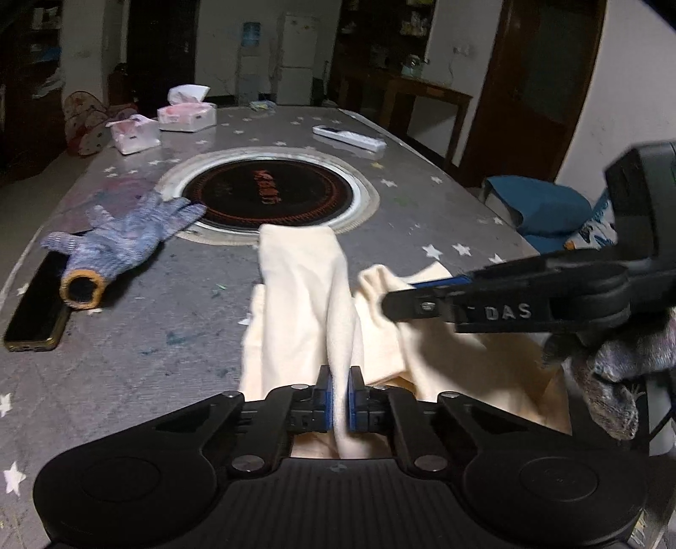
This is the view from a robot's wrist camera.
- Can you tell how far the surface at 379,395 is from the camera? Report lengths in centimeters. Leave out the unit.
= 10.8
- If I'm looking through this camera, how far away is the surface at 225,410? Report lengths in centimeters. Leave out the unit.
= 8.2
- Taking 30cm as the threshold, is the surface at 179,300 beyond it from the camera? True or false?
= false
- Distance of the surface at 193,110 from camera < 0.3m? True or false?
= false
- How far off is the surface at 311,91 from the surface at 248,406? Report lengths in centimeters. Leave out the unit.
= 472.7
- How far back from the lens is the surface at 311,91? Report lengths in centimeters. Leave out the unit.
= 376.6
